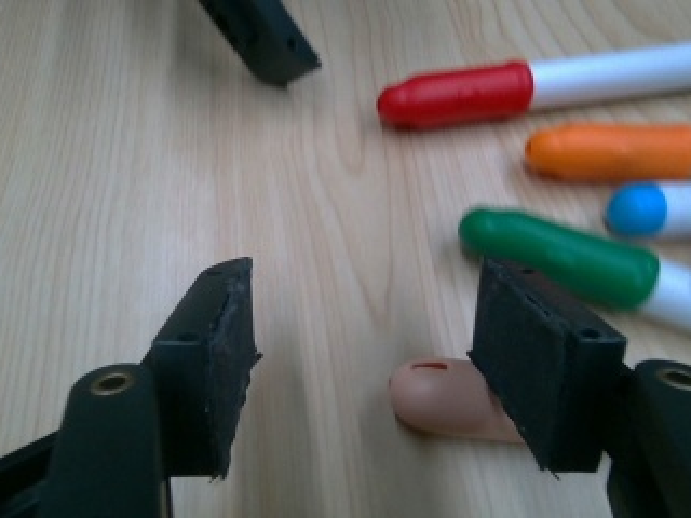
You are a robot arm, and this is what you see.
what is the distance from camera to the surface at (137, 141) minus the distance to the green pen at pixel (562, 257) Answer: 27 mm
what is the distance from camera to the orange pen at pixel (612, 152) minus the distance to the surface at (601, 480) Answer: 30 mm
what is the distance from camera to the surface at (495, 111) minus the distance to the surface at (348, 318) Answer: 26 mm
what is the distance from camera to the surface at (413, 344) minus the distance to the surface at (186, 465) Answer: 54 mm
Between the green pen at pixel (562, 257) and the orange pen at pixel (612, 152), how far is it? Answer: 41 mm
